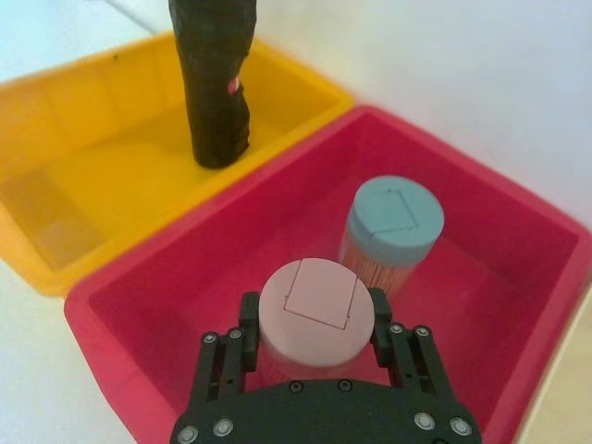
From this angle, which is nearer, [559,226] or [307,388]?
[307,388]

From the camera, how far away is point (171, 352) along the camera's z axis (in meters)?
0.216

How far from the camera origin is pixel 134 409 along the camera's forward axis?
13.8 cm

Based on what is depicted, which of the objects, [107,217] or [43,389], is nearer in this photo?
[43,389]

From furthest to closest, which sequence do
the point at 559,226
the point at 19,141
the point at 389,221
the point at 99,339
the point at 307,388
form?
1. the point at 19,141
2. the point at 559,226
3. the point at 389,221
4. the point at 99,339
5. the point at 307,388

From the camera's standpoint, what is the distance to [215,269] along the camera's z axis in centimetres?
23.3

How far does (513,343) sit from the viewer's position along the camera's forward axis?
191 millimetres

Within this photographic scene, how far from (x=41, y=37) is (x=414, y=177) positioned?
417 mm

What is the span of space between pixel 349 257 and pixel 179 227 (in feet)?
0.316

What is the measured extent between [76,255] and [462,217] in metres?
0.278

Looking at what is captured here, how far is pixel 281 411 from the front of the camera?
10.2cm

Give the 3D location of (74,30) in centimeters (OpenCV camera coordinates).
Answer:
(-24.7, -21.3, 39.9)

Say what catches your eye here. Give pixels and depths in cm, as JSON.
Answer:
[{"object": "pink-lidded jar", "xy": [316, 296], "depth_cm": 15.3}, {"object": "blue-lidded jar", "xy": [393, 217], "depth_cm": 19.1}]

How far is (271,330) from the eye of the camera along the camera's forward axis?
0.480 ft

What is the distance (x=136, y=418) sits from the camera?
136mm

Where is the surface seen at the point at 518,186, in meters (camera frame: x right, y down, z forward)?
(0.147, -0.024, 0.241)

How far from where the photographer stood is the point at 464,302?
253 millimetres
